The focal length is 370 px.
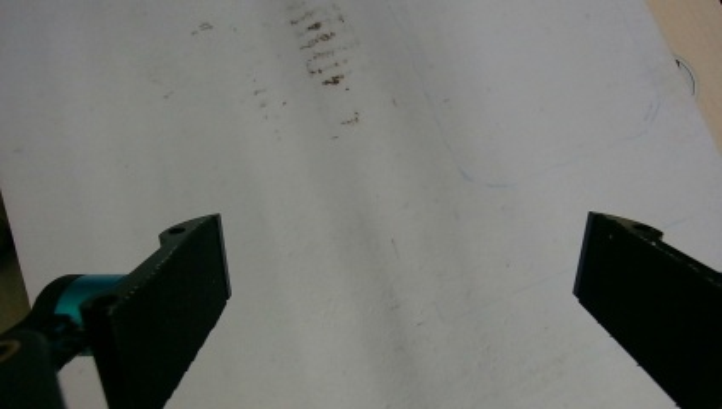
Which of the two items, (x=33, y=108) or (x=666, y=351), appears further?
(x=33, y=108)

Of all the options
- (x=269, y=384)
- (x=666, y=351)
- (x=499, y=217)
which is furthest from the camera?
(x=499, y=217)

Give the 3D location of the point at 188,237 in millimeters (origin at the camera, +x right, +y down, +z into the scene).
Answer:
(-38, 7, 81)

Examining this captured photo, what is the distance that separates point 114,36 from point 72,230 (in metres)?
0.142

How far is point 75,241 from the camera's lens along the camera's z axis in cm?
24.5

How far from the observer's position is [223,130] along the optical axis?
26.2 centimetres

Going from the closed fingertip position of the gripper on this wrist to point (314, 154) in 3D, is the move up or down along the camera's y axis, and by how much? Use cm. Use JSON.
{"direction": "up", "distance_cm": 4.2}

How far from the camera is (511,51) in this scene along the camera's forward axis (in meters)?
0.286

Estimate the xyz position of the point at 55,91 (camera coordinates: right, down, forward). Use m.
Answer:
(-0.215, -0.080, 0.259)

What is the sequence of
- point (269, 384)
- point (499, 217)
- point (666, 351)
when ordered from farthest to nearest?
point (499, 217) > point (269, 384) > point (666, 351)

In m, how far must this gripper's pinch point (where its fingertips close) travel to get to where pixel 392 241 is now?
0.148

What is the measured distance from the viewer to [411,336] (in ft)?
0.817

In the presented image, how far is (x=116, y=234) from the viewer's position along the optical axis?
0.247m

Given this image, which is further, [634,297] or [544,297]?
[544,297]

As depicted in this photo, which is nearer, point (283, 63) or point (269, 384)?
point (269, 384)

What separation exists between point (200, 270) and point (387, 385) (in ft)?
0.646

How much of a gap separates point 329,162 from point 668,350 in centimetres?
21.7

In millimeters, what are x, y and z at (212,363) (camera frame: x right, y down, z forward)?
(-96, 104, 239)

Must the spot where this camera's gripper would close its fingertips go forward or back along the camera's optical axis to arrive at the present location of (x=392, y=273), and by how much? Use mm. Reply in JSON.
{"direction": "forward", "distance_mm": 142}

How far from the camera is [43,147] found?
25.3 cm

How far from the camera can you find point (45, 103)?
257 mm

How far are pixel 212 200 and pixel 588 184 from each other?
272mm

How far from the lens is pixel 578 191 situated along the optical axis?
0.272 m

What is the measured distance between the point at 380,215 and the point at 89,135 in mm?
211

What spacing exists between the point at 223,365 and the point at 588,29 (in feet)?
1.207

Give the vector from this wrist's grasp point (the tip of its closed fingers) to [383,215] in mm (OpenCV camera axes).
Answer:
(8, 2, 148)

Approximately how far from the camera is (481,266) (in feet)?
0.851
